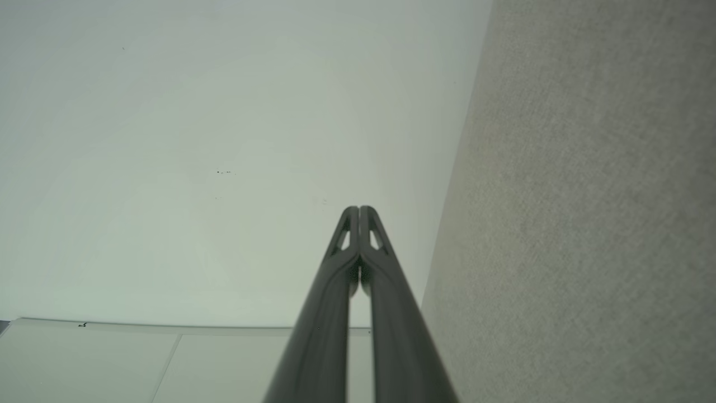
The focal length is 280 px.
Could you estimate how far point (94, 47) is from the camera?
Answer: Maybe 19.2 in.
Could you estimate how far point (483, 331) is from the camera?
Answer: Maybe 11.0 in.
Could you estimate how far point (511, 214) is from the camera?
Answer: Maybe 9.1 in.
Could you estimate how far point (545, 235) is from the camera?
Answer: Maybe 7.4 in.
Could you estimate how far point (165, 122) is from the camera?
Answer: Maybe 21.8 in.
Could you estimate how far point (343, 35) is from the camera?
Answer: Maybe 20.2 in.
